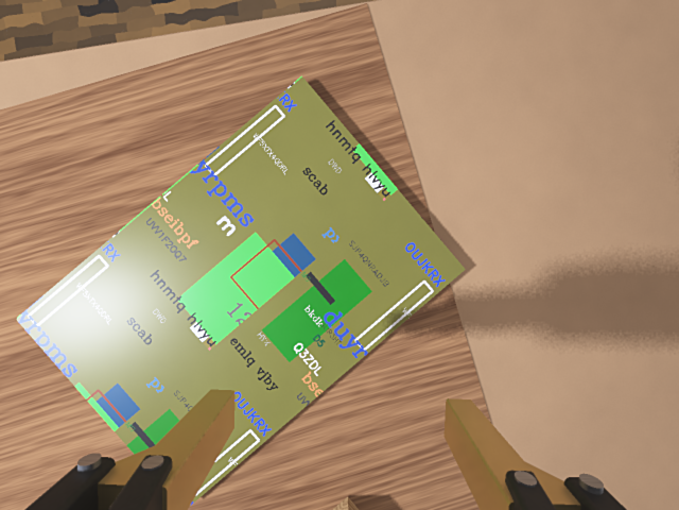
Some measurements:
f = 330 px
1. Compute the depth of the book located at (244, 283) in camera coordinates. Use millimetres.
I'd say 200 mm.
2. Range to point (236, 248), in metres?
Roughly 0.200 m.
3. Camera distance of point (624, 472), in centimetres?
It's roughly 21.6 cm from the lens.
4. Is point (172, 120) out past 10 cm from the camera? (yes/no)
Yes
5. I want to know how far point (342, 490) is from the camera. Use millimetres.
212 mm or so.
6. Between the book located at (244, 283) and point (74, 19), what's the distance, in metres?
Just about 1.394 m.
